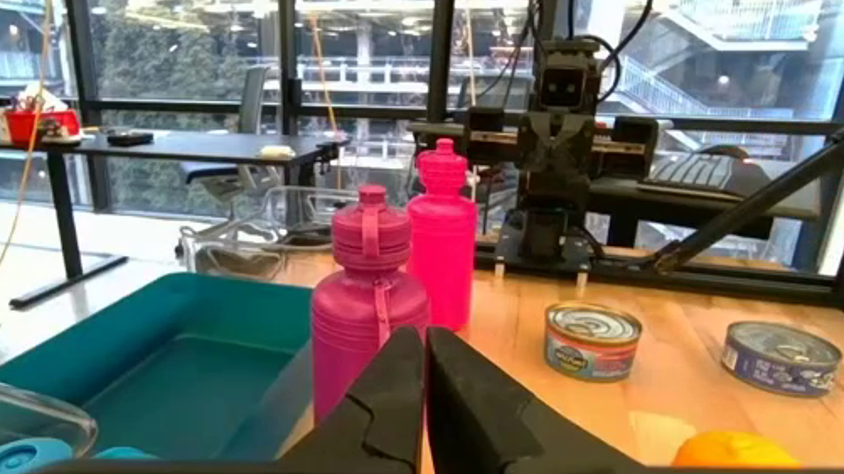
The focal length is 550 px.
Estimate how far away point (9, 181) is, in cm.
428.2
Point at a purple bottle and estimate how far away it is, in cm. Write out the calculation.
Pixel: (371, 326)
Edge pixels: (314, 304), (430, 304)
Size in the image = 430 - 314 = 116 px
Actual size: about 7.0 cm
Distance from the camera = focal length * actual size / size in the image = 550 * 7.0 / 116 = 33.2 cm
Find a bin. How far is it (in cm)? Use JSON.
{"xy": [184, 366], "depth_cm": 50.0}
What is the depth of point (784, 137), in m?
2.898
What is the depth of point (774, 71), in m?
2.825
